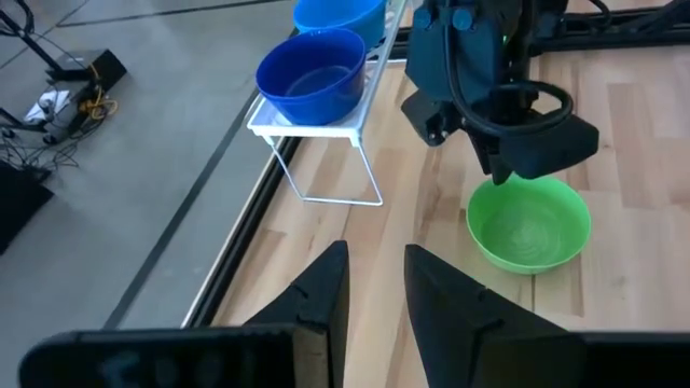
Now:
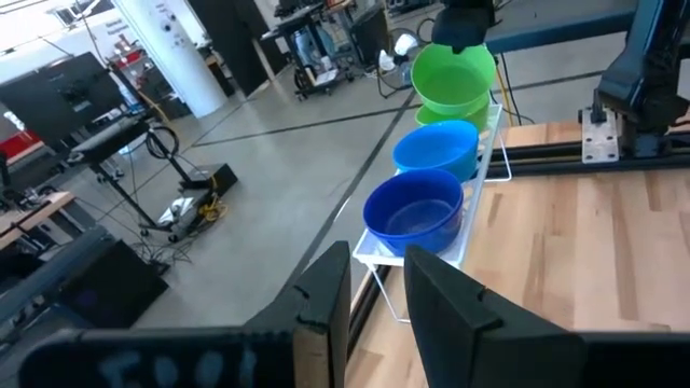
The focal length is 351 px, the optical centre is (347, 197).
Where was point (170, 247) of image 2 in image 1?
[49, 150]
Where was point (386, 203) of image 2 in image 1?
[285, 68]
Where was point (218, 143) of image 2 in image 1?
[94, 24]
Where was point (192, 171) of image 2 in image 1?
[62, 58]
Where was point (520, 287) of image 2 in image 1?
[419, 162]
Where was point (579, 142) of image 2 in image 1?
hidden
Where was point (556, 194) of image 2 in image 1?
hidden
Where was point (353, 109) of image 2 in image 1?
out of view
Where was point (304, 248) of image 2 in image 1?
[212, 147]
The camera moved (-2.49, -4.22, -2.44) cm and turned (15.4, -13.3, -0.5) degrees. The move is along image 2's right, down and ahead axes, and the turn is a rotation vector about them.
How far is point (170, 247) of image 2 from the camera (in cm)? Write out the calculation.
Same point in image 1: (49, 150)
Lens distortion: small
Without the rotation = (49, 150) rotated by (-15.4, 13.3, 0.5) degrees = (168, 243)
Disparity in y = 243 - 247 = -4 px, too small to triangulate
Depth ≈ 296.2 cm
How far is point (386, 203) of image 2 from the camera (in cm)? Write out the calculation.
Same point in image 1: (285, 68)
Lens distortion: small
Without the rotation = (285, 68) rotated by (-15.4, 13.3, 0.5) degrees = (369, 169)
Disparity in y = 169 - 203 = -34 px
Pixels from centre = 169 - 197 = -28 px
Depth = (focal length · move down - pixels from centre · move ahead) / disparity = (351 · (-4.22) - (-28) · (-2.44)) / (-34) = (-1481.22 - 68.32) / (-34) = -1549.54 / (-34) = 45.6 cm
